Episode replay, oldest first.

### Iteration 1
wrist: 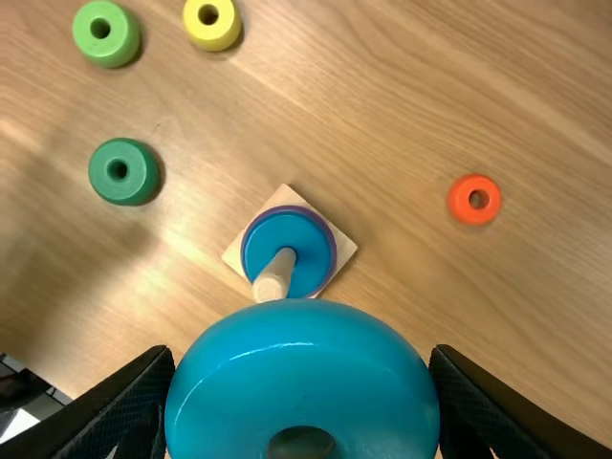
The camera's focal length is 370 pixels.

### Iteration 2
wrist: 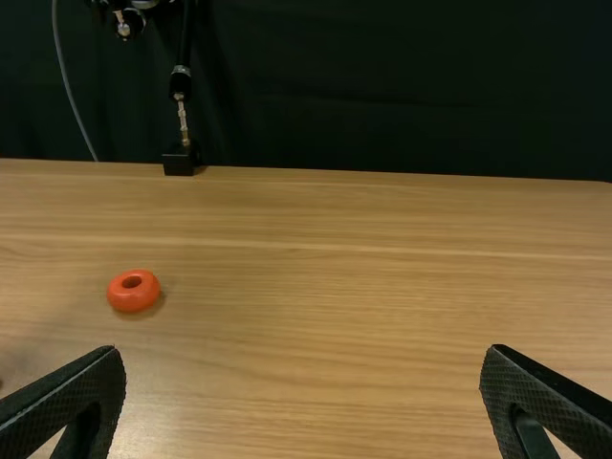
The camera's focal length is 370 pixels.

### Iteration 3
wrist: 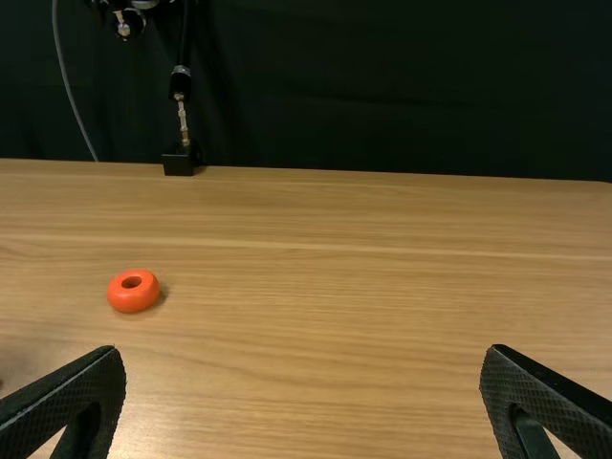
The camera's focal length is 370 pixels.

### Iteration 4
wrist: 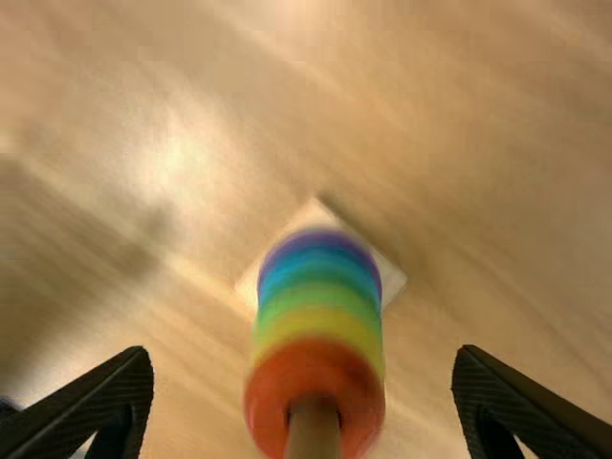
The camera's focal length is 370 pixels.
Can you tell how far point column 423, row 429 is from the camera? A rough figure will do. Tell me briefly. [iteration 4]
Depth: 28 centimetres.
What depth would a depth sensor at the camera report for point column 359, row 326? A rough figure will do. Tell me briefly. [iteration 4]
I'd say 13 centimetres.
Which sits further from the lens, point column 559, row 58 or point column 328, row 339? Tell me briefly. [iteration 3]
Point column 559, row 58 is further away.
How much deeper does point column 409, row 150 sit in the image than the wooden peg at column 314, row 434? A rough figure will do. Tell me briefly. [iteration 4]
My estimate is 16 centimetres.
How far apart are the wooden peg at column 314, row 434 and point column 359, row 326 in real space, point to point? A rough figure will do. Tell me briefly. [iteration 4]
Roughly 5 centimetres.
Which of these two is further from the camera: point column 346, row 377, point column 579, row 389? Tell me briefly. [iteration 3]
Point column 346, row 377 is the farther one.
